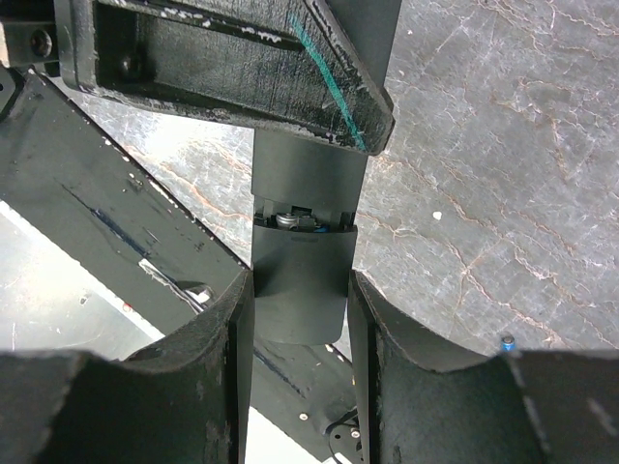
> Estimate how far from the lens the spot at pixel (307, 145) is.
It's roughly 11.7 centimetres from the lens.
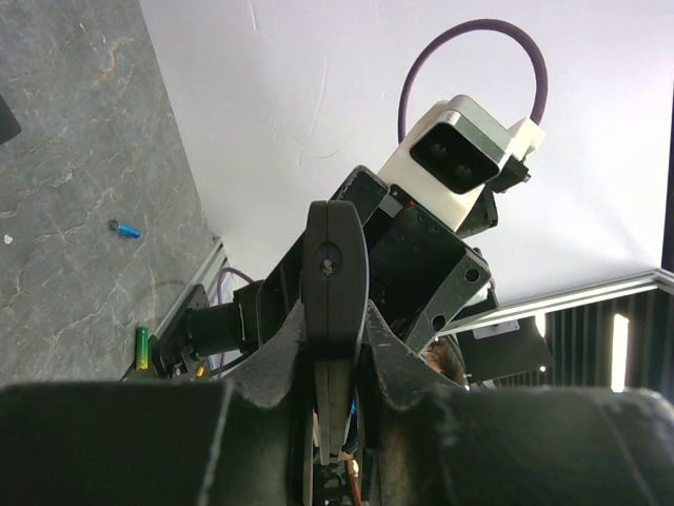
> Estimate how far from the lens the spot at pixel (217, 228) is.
It's roughly 79.8 centimetres from the lens.
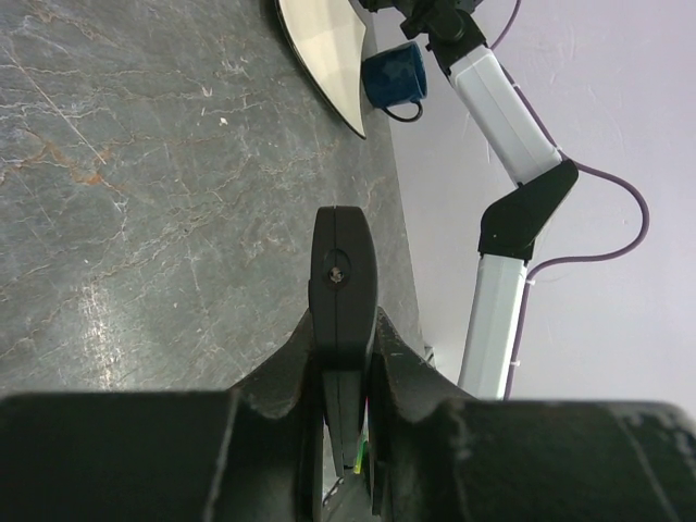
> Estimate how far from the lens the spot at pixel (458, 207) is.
It's roughly 79.7 centimetres from the lens.
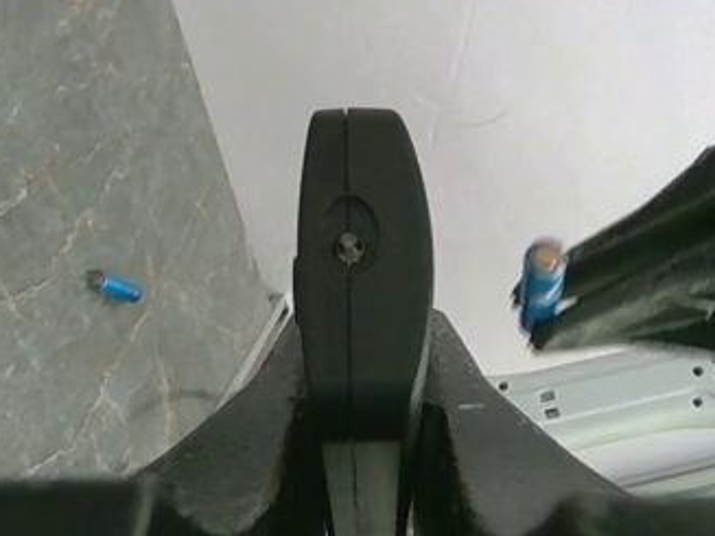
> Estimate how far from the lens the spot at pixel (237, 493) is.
It's roughly 7.6 centimetres from the lens.
